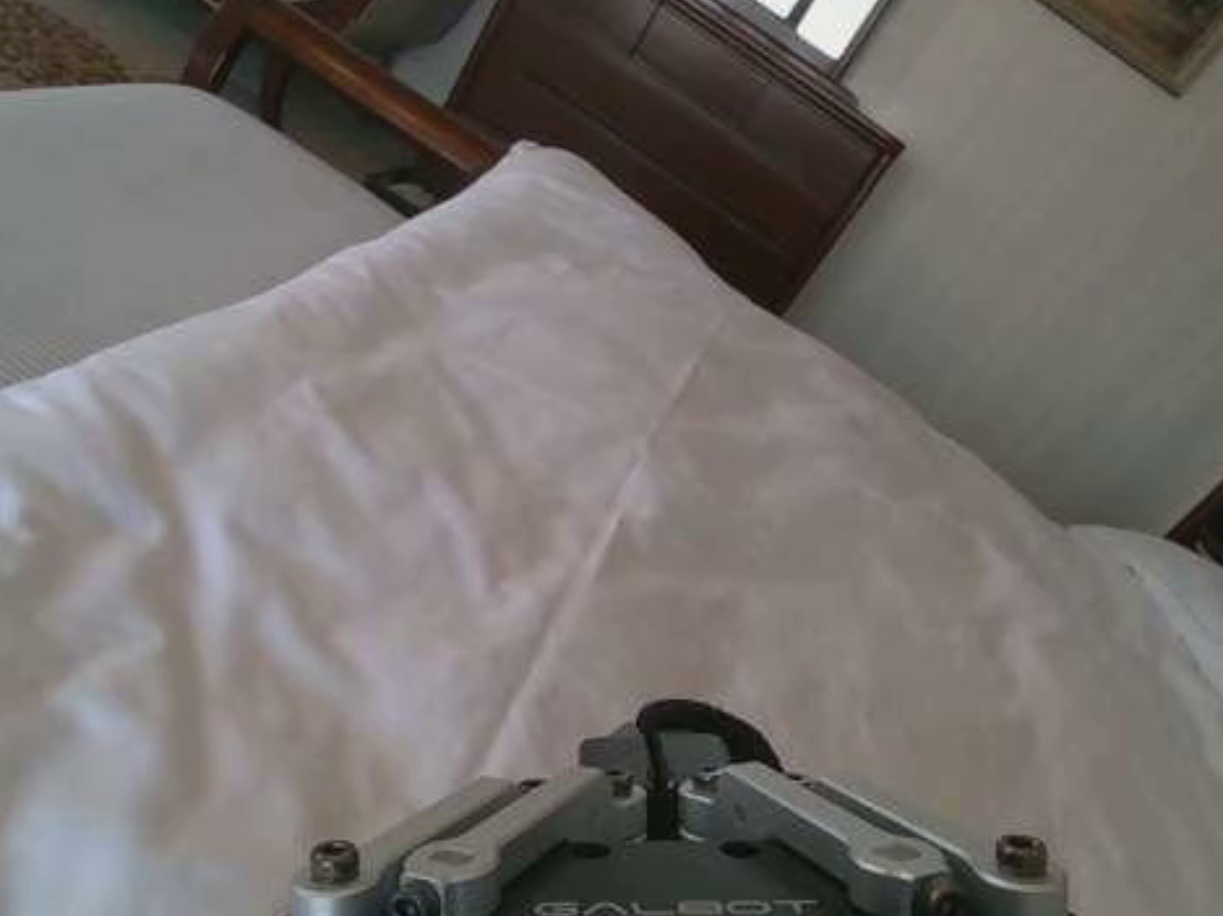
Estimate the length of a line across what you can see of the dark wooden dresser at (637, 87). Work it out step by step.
Real size ≈ 109.1 cm
Endpoints: (502, 2), (848, 221)
Size in pixels = √((848 − 502)² + (221 − 2)²) = 409 px
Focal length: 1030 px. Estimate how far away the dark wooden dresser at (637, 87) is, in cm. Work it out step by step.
Distance = focal length × real size / size in pixels = 1030 × 109.1 / 409 = 274.8 cm
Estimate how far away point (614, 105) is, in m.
2.758
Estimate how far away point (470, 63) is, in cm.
279.0
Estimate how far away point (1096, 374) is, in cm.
322.6
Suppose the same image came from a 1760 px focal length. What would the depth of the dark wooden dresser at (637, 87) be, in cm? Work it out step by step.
Distance = focal length × real size / size in pixels = 1760 × 109.1 / 409 = 469.5 cm
